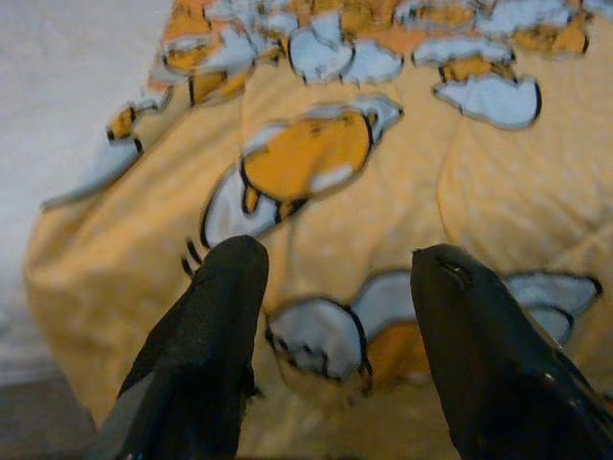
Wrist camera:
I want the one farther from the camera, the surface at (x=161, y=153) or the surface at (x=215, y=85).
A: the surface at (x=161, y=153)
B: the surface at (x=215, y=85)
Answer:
B: the surface at (x=215, y=85)
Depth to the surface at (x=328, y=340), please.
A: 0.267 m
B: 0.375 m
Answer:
B: 0.375 m
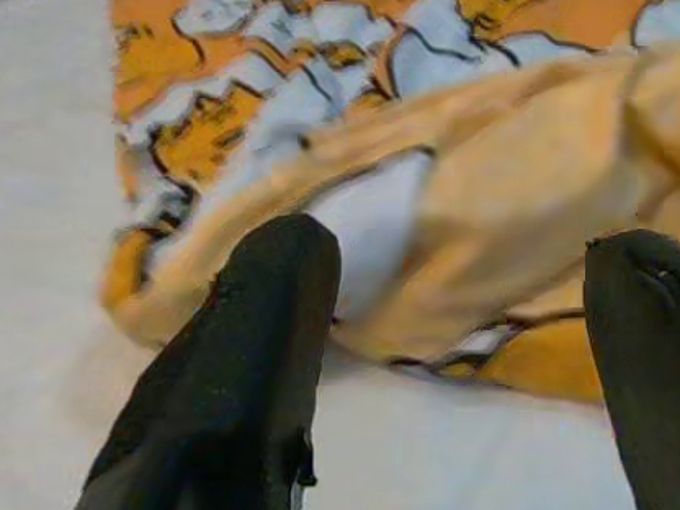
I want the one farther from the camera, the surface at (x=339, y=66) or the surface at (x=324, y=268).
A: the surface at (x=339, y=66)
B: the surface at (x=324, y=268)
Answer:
A: the surface at (x=339, y=66)
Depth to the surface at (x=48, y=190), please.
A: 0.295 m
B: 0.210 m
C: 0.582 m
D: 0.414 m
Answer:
C: 0.582 m
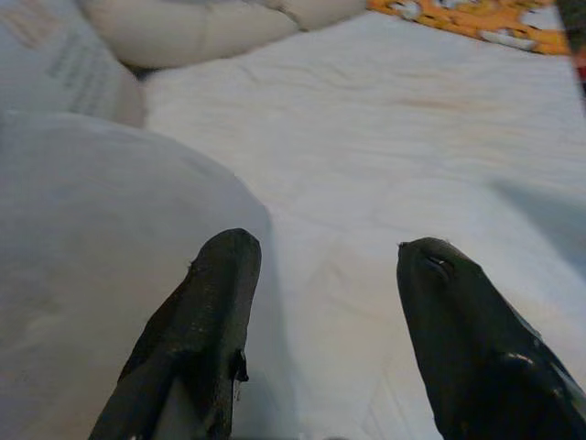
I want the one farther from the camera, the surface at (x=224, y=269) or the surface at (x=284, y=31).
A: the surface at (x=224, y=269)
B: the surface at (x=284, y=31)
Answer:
B: the surface at (x=284, y=31)
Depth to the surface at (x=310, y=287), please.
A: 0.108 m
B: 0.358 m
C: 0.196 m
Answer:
B: 0.358 m
